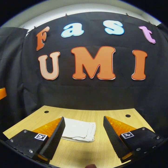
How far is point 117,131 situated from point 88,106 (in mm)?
652

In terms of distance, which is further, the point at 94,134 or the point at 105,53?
the point at 105,53

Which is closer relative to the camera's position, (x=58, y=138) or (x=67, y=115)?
(x=58, y=138)

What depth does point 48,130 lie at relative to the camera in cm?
8.5

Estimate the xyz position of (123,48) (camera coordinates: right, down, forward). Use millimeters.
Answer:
(340, -345, 503)

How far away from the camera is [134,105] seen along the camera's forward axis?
0.625 m

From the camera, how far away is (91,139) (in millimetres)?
308

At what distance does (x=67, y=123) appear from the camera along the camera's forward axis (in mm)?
455

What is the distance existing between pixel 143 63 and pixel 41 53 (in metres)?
0.992

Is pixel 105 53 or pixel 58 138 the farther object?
pixel 105 53

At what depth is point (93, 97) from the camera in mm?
669

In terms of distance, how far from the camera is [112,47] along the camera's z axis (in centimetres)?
51.6

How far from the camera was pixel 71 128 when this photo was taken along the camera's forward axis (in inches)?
15.97

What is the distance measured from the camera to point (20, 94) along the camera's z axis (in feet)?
2.172

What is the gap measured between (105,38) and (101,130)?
824mm

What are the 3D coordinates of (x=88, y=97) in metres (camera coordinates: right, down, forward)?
(0.040, 0.143, 0.677)

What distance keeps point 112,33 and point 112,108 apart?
81.9 cm
